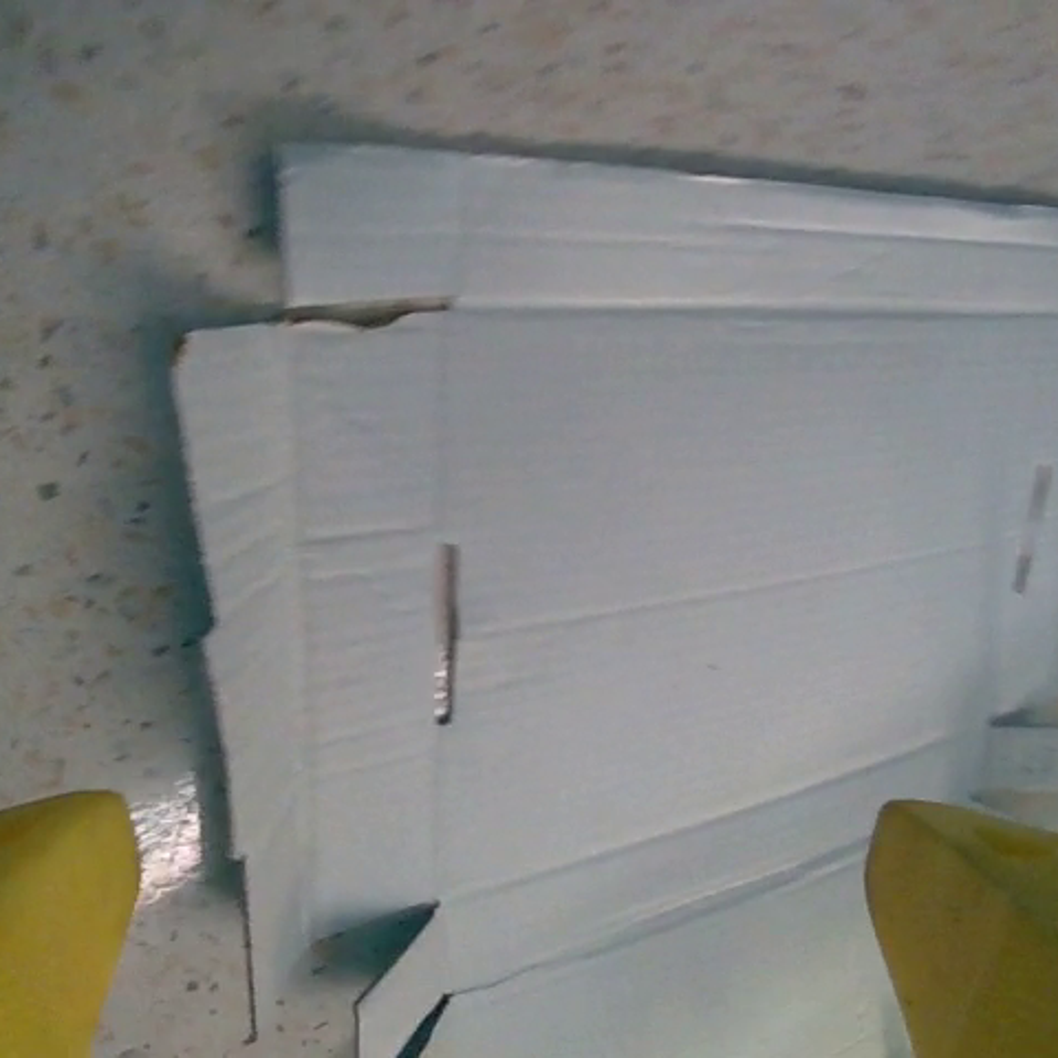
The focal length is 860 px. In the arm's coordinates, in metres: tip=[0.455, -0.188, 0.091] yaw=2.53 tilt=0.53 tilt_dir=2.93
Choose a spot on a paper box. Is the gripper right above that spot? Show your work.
Paper box: at (708, 530)
Going straight down, the gripper lands at: (302, 611)
Gap right in the picture ≈ 0.095 m
Gap up in the picture ≈ 0.003 m
Picture right, in the arm's axes = (cos(yaw), sin(yaw)) = (cos(2.53), sin(2.53)) = (-0.819, 0.574)
Picture up, in the arm's axes = (-sin(yaw), cos(yaw)) = (-0.574, -0.819)
Move = gap right × picture right + gap up × picture up = 0.095 × (-0.819, 0.574) + 0.003 × (-0.574, -0.819) = (-0.080, 0.052) m
Goal = tip + move = (0.455, -0.188) + (-0.080, 0.052) = (0.375, -0.136) m
Length of the move = √((-0.080)² + 0.052²) = 0.095 m
Lined up (within 0.02 m)? 0.095 ≥ 0.02, so no
